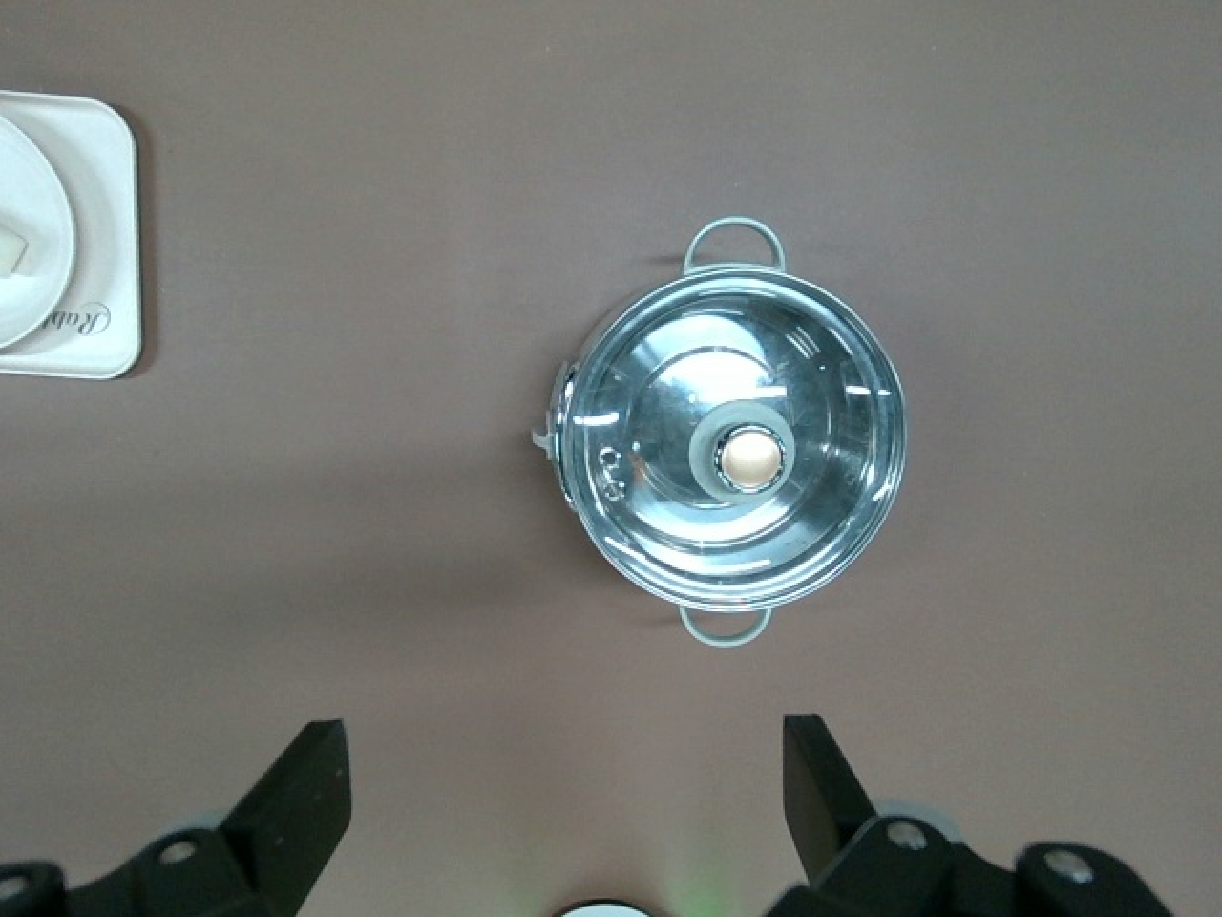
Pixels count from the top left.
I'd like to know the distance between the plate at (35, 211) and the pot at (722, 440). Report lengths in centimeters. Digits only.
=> 58.3
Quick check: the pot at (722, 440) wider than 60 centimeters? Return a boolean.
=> false
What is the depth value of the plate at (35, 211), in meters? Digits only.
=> 0.593
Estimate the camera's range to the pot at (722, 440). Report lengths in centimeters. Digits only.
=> 47.2
